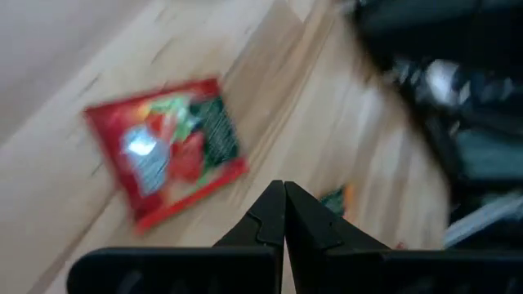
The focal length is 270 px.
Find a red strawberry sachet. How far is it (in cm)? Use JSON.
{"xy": [164, 130], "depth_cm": 14.6}
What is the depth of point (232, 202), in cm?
17.3
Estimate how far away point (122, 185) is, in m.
0.130
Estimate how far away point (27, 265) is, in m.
0.106
